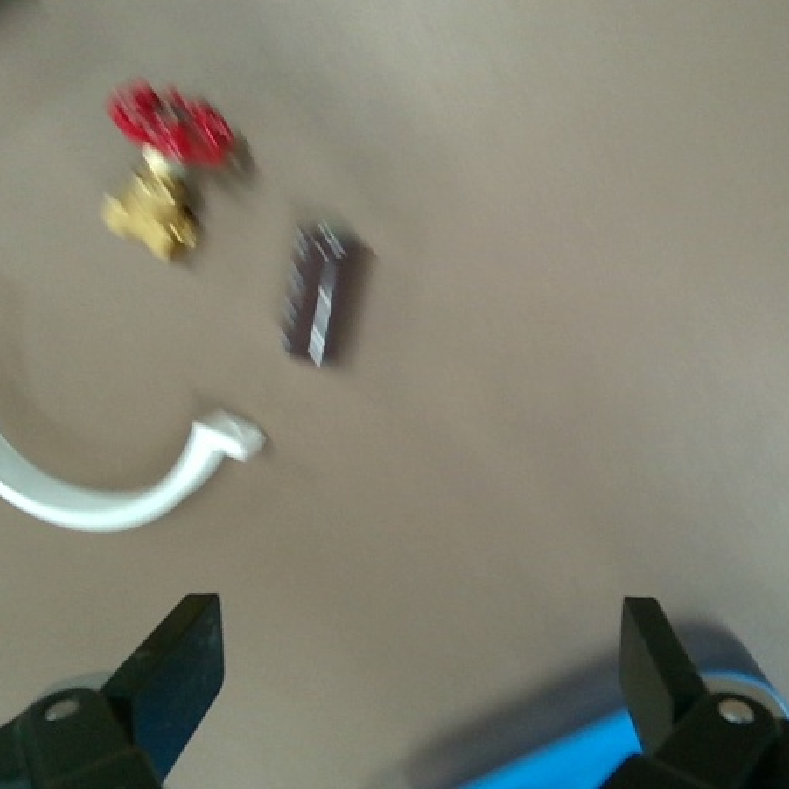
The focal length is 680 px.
To slide the white curved bracket toward the centre of the photo, which side of it should you push on, left or right?
[1] left
[2] right
1
Assuming grippers parked at each side edge of the image and the closer one picks things up, will the right gripper pick up the white curved bracket?
[1] no
[2] yes
1
